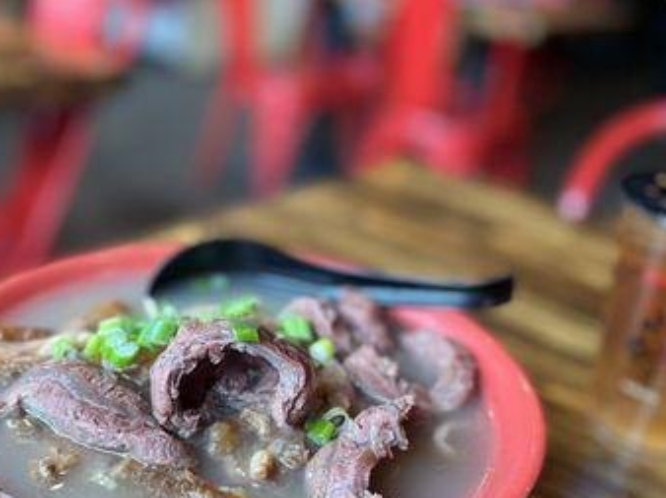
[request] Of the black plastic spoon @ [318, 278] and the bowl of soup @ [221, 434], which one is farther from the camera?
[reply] the black plastic spoon
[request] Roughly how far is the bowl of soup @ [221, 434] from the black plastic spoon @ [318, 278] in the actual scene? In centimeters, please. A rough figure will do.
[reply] approx. 12 cm
